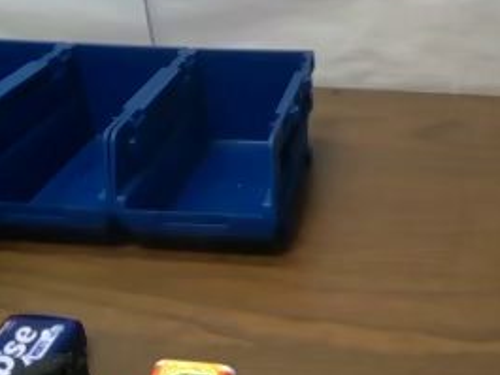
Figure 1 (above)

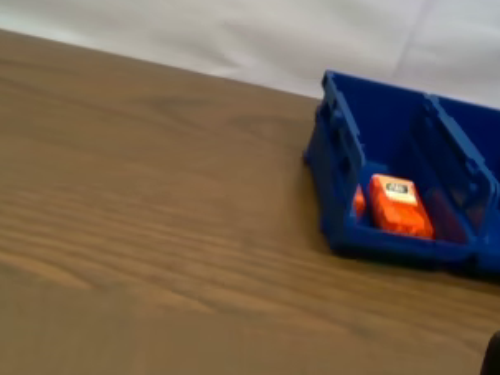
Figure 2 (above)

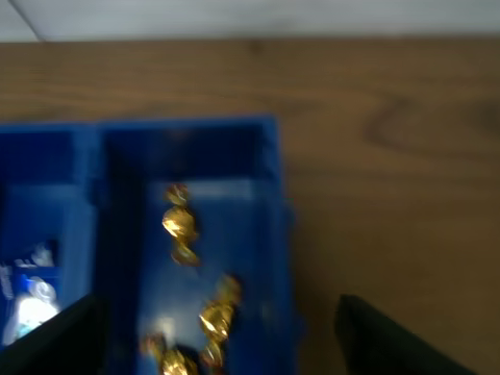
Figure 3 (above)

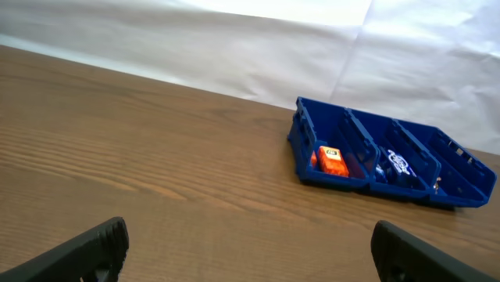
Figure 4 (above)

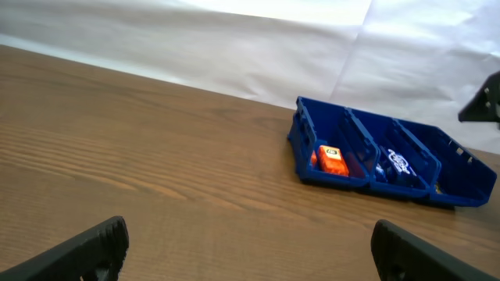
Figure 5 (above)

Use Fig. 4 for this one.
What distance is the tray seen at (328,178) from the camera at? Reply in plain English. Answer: The range from the camera to the tray seen at (328,178) is 15 inches.
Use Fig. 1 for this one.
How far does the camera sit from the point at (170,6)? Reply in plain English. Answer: Relative to the camera, the point at (170,6) sits at a depth of 24 inches.
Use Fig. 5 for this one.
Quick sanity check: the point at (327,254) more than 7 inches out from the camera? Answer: Yes
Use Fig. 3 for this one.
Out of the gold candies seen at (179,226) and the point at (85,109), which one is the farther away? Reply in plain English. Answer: From the camera's viewpoint, the farther of the gold candies seen at (179,226) and the point at (85,109) is the point at (85,109).
